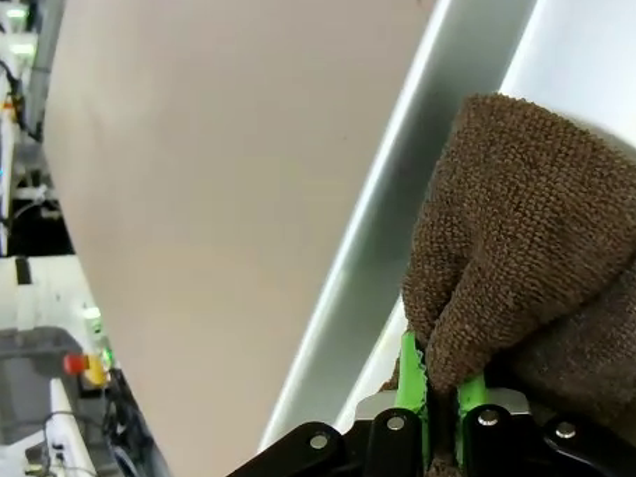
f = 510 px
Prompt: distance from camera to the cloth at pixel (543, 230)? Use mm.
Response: 100

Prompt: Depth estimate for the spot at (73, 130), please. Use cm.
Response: 58.0

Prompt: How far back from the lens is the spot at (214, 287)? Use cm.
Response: 29.3

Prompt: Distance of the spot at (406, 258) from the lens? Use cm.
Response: 17.4

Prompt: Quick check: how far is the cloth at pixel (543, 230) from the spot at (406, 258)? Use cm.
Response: 7.6

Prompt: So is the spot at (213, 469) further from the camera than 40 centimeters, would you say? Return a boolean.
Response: false

